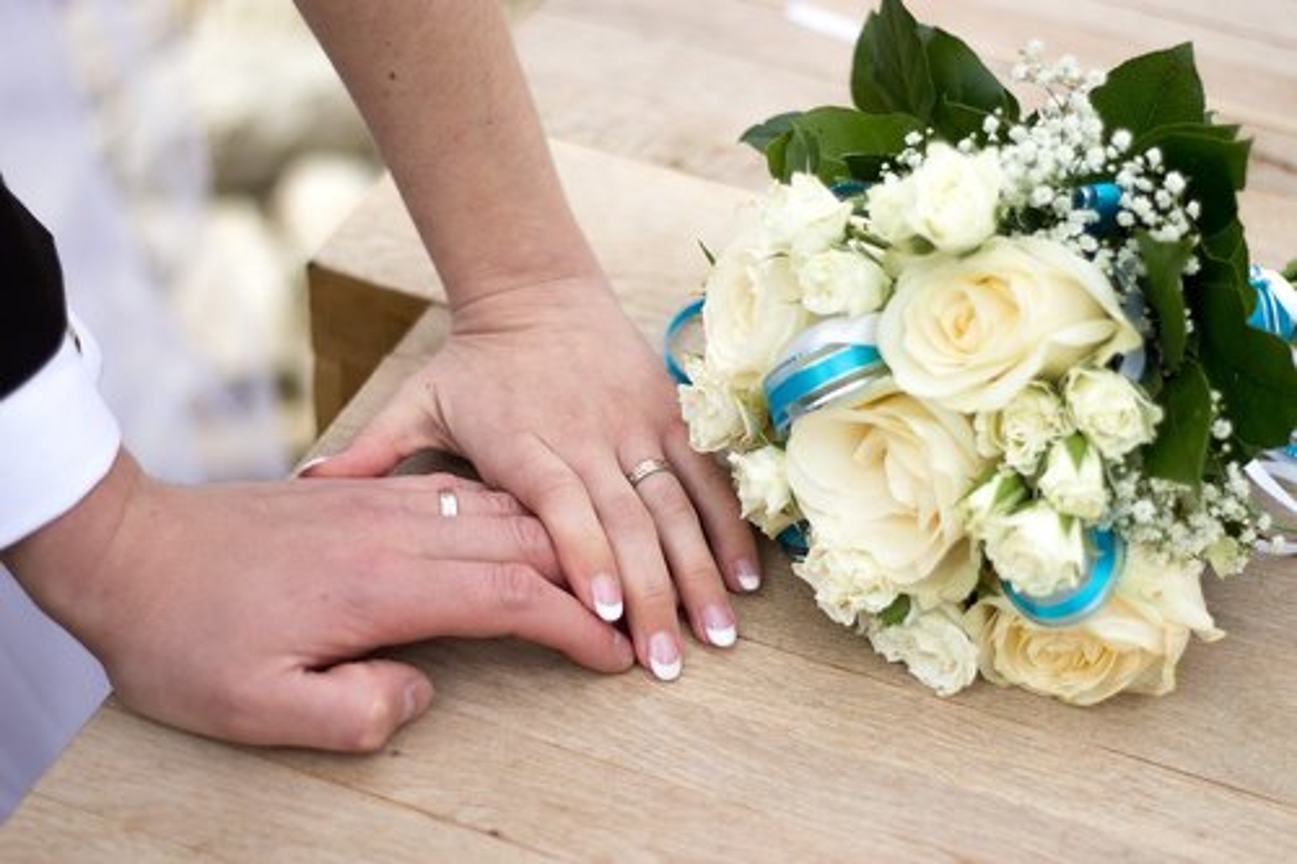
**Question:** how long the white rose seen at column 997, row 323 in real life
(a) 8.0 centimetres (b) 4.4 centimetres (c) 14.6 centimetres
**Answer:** a

